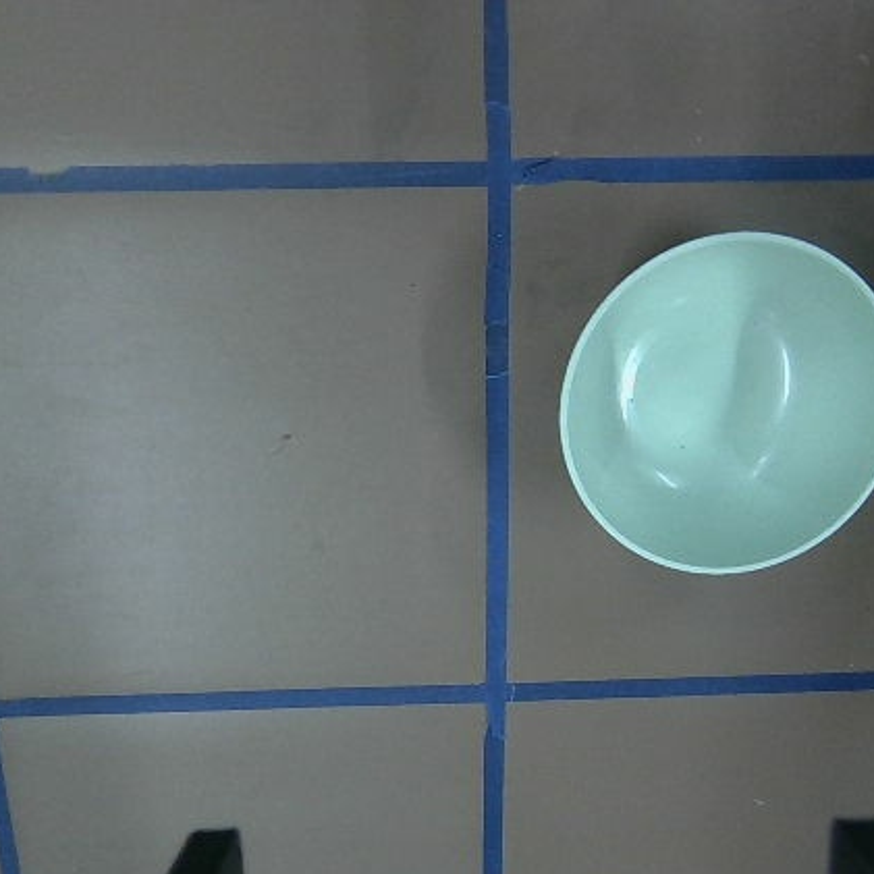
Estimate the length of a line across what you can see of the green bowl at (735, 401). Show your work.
Actual size ≈ 13.5 cm
Opposite edges: (605, 530), (858, 278)
Size in pixels = √((858 - 605)² + (530 - 278)²) = 357 px
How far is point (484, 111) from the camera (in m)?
0.391
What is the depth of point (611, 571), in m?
0.455
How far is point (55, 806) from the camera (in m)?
0.481
